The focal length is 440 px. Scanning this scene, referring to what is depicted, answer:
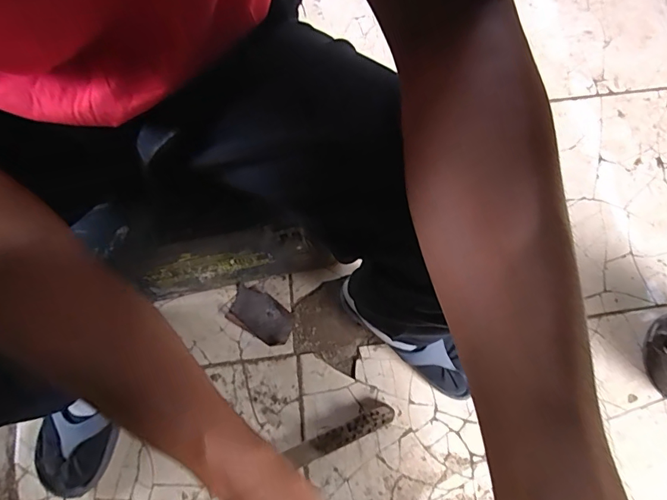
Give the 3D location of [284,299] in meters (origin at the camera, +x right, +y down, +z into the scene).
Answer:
(-0.072, 0.077, 0.694)

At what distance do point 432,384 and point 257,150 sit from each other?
0.429 metres

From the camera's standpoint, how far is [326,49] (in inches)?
14.64

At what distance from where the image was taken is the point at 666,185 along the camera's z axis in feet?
2.170

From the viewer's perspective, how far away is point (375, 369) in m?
0.653

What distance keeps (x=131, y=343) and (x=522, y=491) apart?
26.7cm

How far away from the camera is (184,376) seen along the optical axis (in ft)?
1.097

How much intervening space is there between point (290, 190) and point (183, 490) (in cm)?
47.4

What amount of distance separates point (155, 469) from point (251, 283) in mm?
279

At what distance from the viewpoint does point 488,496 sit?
22.60 inches

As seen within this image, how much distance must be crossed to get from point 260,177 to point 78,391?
20.0cm

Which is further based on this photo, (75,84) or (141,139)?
(141,139)

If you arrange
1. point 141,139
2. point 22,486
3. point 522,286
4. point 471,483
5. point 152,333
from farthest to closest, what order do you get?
point 22,486, point 471,483, point 141,139, point 152,333, point 522,286

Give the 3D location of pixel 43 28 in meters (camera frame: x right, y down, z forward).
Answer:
(-0.162, -0.127, 0.275)

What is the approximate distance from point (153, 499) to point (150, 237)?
0.371m

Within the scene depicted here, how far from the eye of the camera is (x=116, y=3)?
0.903ft

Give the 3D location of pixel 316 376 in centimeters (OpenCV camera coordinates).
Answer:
(-2.1, 18.7, 65.7)

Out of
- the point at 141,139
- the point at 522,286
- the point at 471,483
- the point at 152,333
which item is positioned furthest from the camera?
the point at 471,483

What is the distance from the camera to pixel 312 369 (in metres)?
0.661

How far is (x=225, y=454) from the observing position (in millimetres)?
334

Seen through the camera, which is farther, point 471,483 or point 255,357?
point 255,357

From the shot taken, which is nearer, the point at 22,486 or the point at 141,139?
the point at 141,139

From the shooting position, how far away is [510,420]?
0.473 ft
